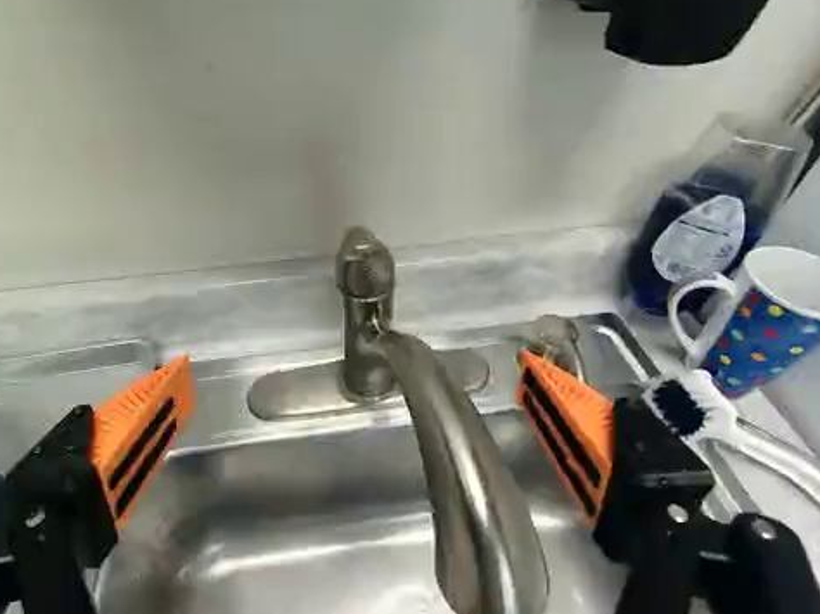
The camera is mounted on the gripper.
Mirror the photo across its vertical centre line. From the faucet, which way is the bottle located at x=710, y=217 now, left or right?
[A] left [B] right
[A] left
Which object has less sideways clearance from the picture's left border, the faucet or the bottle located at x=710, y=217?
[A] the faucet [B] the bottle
[A] the faucet
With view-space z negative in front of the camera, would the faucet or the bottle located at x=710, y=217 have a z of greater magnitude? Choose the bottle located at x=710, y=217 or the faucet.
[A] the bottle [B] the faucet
[A] the bottle
